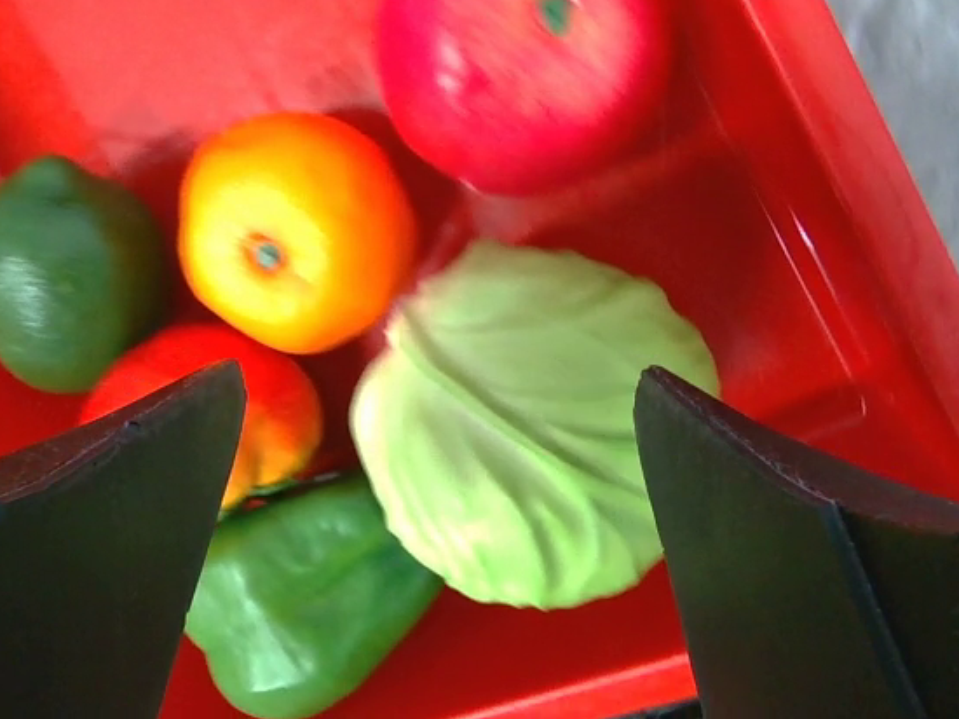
The breadth of the orange at pixel (299, 231) is about 71 mm.
Of the green pepper and the pale green cabbage, the camera is closer to the pale green cabbage.
The orange at pixel (299, 231) lies at a distance from the pale green cabbage at pixel (492, 414) of about 77 mm.
The orange at pixel (299, 231) has a depth from the camera of 194 mm.
